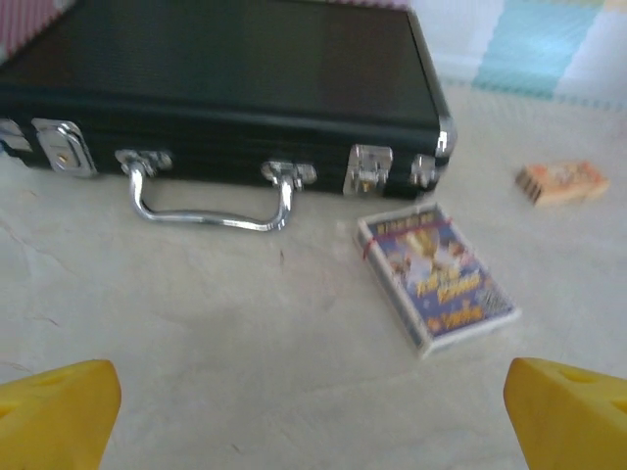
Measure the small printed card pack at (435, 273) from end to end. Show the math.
Real span ~ 8.9 cm
Edge pixels: (399, 209), (471, 336)
Apparent span = sqrt((471 - 399)**2 + (336 - 209)**2) = 146 px
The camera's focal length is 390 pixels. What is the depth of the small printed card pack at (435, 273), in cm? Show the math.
Depth = focal length * real span / apparent span = 390 * 8.9 / 146 = 23.8 cm
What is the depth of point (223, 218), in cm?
24.8
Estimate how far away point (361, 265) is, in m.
0.240
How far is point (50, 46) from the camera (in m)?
0.261
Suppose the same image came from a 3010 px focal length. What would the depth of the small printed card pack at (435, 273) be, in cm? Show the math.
Depth = focal length * real span / apparent span = 3010 * 8.9 / 146 = 183.5 cm
